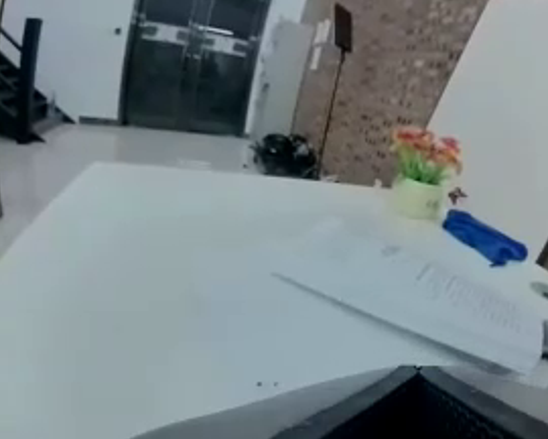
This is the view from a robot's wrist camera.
Which one is deeper in the image, the point at (382, 226) or the point at (279, 9)?
The point at (279, 9)

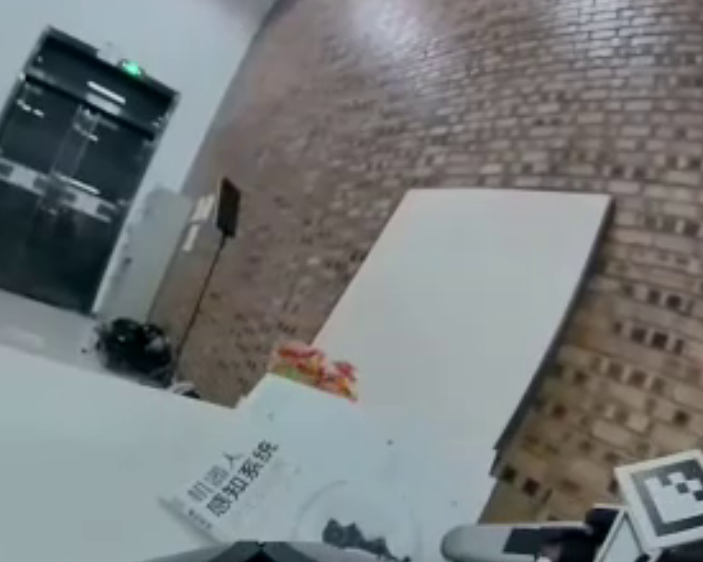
Which one is deeper in the image, the point at (584, 180) or the point at (34, 62)?
The point at (34, 62)

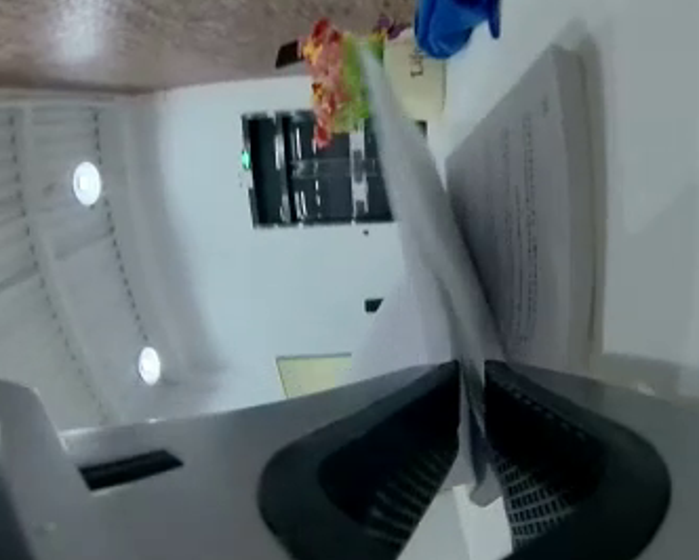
Which one is deeper in the image, the point at (245, 285) or the point at (502, 11)?
The point at (245, 285)

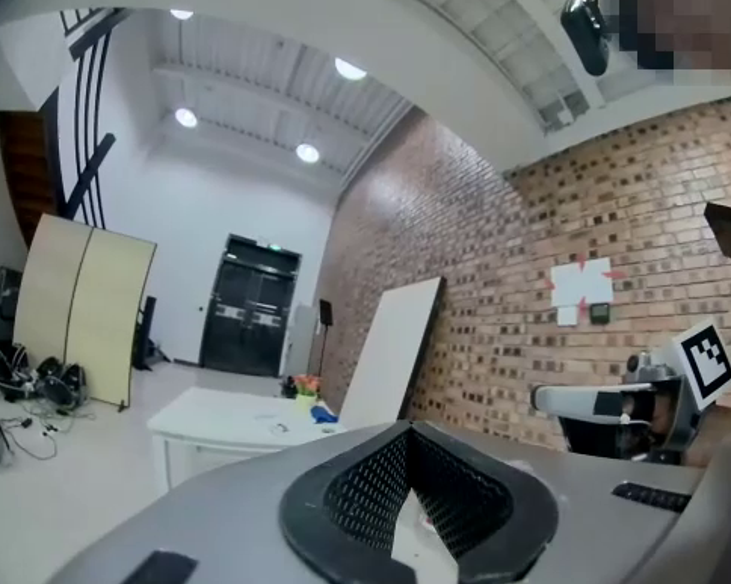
Which one is deeper in the image, the point at (298, 159) or the point at (570, 135)?
The point at (298, 159)

